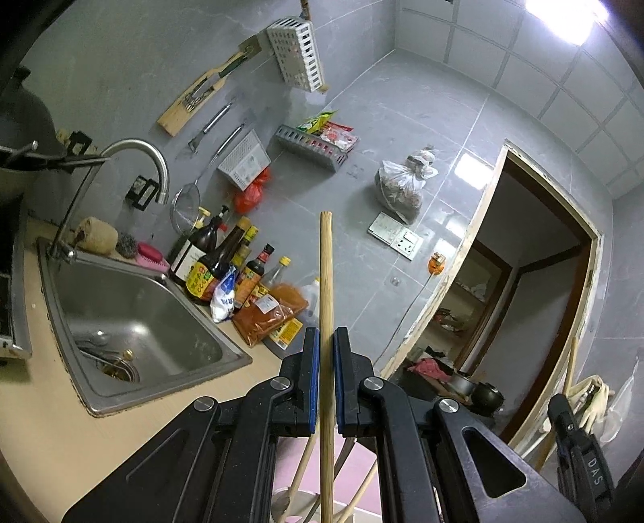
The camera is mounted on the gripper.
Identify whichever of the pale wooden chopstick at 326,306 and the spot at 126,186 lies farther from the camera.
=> the spot at 126,186
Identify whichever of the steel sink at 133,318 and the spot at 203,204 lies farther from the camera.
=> the spot at 203,204
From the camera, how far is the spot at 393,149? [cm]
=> approx. 82.3 centimeters
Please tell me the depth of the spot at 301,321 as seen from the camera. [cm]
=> approx. 66.8 centimeters
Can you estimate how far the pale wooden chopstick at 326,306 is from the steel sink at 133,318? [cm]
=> approx. 60.4 centimeters
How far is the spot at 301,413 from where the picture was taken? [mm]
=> approx. 70 millimeters
